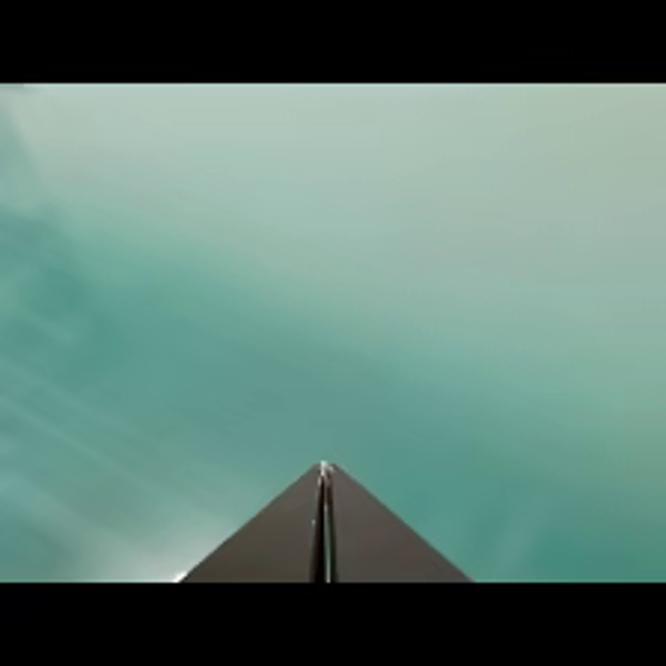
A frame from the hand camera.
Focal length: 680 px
pixel [649, 456] camera distance - 31.3 centimeters
d_depth(pixel [399, 503], pixel [254, 563]) - 20.2 centimeters
measured distance pixel [385, 492] to pixel [509, 545] - 5.8 centimeters
far object pixel [388, 551] vs pixel [605, 515] - pixel [605, 515]
Euclidean distance pixel [254, 563] to pixel [388, 551] - 2.3 centimeters
